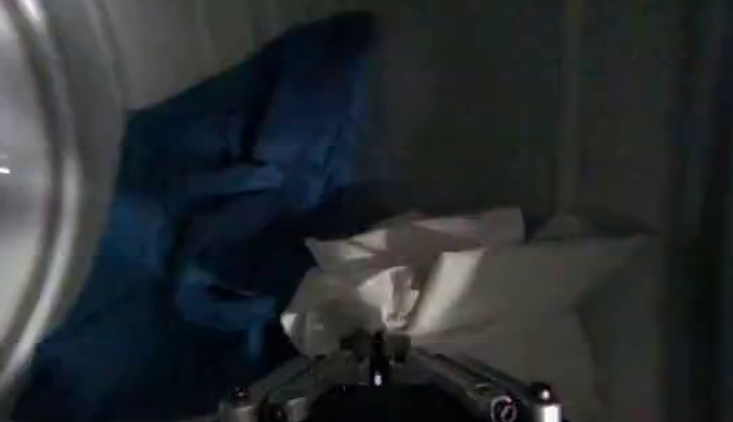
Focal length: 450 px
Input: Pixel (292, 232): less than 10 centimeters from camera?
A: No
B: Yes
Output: A
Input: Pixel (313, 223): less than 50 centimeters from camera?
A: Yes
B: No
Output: A
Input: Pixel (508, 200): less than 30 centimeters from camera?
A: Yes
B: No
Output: A
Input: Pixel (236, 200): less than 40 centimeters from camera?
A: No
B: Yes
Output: B
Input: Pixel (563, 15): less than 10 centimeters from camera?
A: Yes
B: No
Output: B
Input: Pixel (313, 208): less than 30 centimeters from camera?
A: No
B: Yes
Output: B
